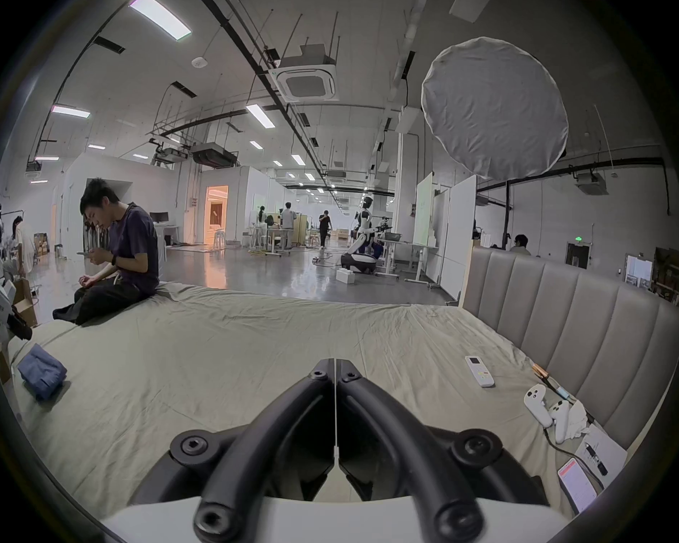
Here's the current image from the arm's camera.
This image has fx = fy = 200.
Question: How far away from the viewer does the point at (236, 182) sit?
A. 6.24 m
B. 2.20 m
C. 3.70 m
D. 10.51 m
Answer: A

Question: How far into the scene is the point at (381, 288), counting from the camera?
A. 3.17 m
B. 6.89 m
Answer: A

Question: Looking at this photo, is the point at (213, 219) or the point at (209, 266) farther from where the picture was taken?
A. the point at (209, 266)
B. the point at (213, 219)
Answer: B

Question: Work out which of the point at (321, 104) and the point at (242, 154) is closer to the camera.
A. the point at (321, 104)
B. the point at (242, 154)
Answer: A

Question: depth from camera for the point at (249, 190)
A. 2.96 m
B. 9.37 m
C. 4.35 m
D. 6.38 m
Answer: D

